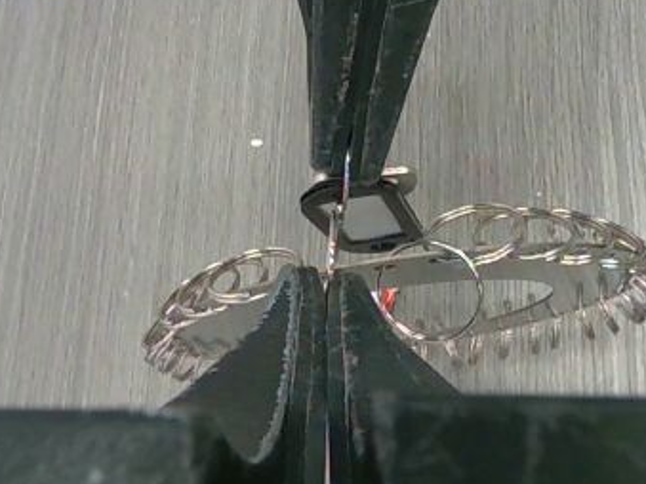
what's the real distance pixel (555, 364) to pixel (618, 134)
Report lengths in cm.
9.9cm

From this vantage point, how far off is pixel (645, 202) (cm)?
29.9cm

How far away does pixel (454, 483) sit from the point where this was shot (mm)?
33mm

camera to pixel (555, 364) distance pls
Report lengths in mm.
296mm

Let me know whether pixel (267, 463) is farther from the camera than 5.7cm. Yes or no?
no

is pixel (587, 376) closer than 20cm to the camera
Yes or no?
no

